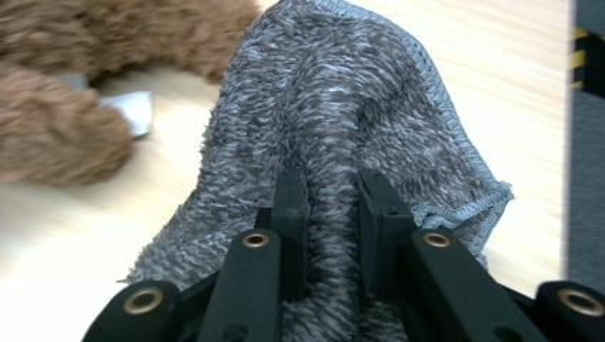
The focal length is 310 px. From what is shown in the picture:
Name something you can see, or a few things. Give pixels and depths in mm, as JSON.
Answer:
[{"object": "cloth", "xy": [357, 128], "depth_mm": 104}]

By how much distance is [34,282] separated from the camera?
151mm

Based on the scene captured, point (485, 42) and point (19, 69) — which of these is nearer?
point (19, 69)

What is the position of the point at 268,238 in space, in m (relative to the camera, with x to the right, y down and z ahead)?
(-0.007, 0.015, 0.070)

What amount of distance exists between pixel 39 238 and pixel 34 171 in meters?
0.043

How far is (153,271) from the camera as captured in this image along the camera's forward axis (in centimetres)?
9.6

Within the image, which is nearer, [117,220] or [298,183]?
[298,183]

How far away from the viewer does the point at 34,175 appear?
0.143 m

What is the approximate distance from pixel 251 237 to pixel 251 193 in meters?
0.044

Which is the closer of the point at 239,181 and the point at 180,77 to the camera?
the point at 239,181

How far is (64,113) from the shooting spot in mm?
136

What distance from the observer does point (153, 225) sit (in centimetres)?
16.7

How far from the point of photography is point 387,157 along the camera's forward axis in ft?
0.370

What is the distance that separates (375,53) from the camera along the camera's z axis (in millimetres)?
112

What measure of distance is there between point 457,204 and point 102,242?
0.169 meters

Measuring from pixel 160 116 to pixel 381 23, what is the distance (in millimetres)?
146

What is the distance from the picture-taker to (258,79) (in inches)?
4.88

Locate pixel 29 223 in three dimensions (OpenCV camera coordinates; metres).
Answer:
(-0.145, 0.028, 0.163)
